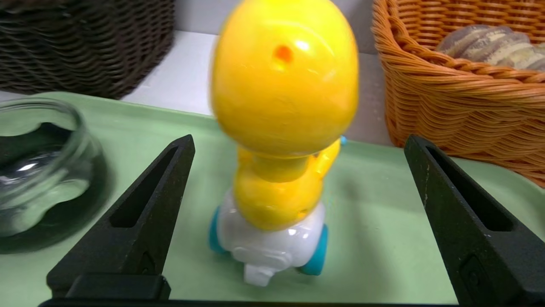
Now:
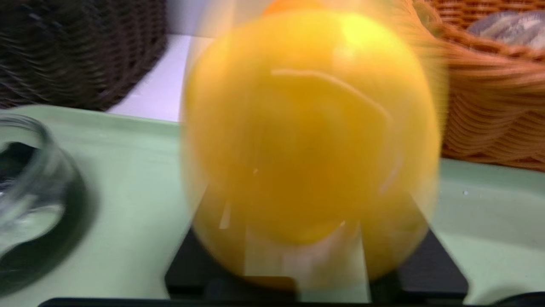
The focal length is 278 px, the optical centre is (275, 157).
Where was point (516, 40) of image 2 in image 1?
[482, 51]
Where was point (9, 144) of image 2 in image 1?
[40, 123]
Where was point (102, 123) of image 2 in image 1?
[117, 110]
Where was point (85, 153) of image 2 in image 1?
[100, 136]
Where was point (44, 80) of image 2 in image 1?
[68, 69]
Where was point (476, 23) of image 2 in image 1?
[452, 33]
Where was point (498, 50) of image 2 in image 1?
[446, 61]
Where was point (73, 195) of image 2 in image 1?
[97, 172]
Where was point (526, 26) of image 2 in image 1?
[492, 39]
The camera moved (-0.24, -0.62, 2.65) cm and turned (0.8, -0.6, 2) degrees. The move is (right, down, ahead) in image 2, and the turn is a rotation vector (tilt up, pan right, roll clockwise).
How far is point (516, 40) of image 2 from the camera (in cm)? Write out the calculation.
Match in image 1: (482, 51)
Lens distortion: small
With the camera's turn undone = (482, 51) rotated by (-0.8, 0.6, -2) degrees = (482, 47)
Parallax in x = 482 - 516 = -34 px
Pixels from centre = 482 - 275 = 207 px
Depth = (focal length * move right - pixels from centre * move ahead) / parallax = (278 * (-0.24) - 207 * 2.65) / (-34) = (-66.72 - 548.55) / (-34) = -615.27 / (-34) = 18.1 cm
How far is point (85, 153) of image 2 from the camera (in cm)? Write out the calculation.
Match in image 1: (100, 136)
Lens distortion: small
With the camera's turn undone = (100, 136) rotated by (-0.8, 0.6, -2) degrees = (104, 146)
Parallax in x = 104 - 85 = 19 px
Pixels from centre = 104 - 275 = -171 px
Depth = (focal length * move right - pixels from centre * move ahead) / parallax = (278 * (-0.24) - (-171) * 2.65) / 19 = (-66.72 - (-453.15)) / 19 = 386.43 / 19 = 20.3 cm
